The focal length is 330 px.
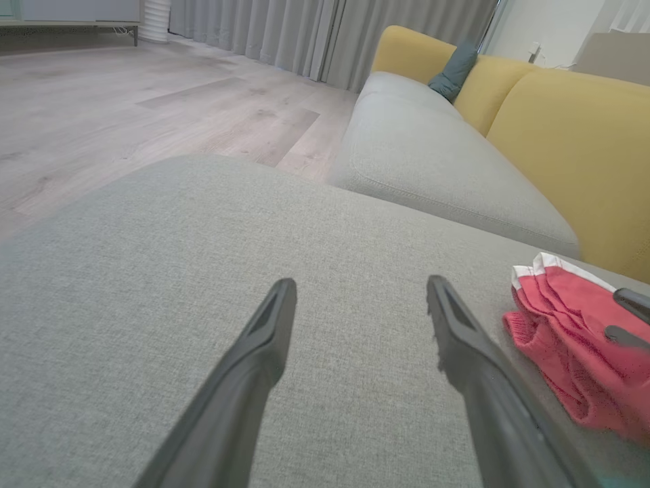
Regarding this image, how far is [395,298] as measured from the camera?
0.277 meters

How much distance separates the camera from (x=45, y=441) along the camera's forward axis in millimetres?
159

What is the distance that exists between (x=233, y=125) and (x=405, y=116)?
959 millimetres

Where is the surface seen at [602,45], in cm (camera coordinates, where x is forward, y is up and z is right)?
(131.7, 87.5, 121.2)

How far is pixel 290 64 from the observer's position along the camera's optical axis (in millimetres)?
3476

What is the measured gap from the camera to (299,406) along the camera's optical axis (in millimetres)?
191

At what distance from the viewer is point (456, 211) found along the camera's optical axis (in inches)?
24.85

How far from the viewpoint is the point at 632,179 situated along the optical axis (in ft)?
2.027

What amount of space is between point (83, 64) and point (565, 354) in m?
2.471

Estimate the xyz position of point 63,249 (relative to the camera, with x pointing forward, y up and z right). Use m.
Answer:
(0.265, -0.005, -0.197)

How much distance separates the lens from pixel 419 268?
1.055 ft

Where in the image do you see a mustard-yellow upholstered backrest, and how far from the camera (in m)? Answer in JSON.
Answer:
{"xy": [637, 170], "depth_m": 0.613}

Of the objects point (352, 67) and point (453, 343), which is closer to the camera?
point (453, 343)

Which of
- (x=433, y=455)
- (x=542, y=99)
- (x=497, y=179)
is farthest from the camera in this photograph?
(x=542, y=99)

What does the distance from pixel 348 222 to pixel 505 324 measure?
0.192 m

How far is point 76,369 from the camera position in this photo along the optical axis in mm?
188

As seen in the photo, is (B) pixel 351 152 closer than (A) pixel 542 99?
Yes

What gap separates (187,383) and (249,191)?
0.802 ft
